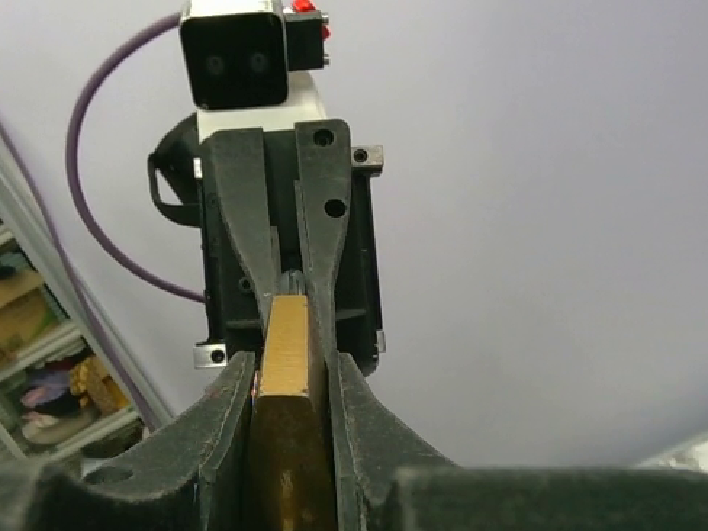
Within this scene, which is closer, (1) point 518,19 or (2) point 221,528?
(2) point 221,528

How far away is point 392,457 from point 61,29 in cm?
69.8

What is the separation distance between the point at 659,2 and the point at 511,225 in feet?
0.940

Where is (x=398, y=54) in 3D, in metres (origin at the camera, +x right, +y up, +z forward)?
(0.049, 0.237, 0.656)

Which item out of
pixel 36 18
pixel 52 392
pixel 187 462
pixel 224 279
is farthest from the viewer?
pixel 52 392

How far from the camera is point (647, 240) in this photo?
2.348 feet

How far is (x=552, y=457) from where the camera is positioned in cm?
78.1

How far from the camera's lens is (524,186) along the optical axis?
2.280 feet

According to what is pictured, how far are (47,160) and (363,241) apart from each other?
0.565m

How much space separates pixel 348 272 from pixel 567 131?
54.9 centimetres

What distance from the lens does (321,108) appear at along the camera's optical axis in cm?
24.9

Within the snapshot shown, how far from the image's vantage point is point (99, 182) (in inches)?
25.80

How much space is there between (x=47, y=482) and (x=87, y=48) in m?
0.707

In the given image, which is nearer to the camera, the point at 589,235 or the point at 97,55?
the point at 97,55

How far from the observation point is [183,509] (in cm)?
3.8

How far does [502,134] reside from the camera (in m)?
0.680

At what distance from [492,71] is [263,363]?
2.065 feet

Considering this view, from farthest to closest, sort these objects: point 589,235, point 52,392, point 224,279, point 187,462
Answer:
point 52,392 → point 589,235 → point 224,279 → point 187,462

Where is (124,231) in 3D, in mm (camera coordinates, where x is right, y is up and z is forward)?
(-276, 41, 669)

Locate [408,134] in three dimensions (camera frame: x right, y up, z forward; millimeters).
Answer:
(62, 152, 676)

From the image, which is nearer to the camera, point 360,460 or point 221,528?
point 221,528

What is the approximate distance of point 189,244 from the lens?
2.218 ft

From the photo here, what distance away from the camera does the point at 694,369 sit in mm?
757
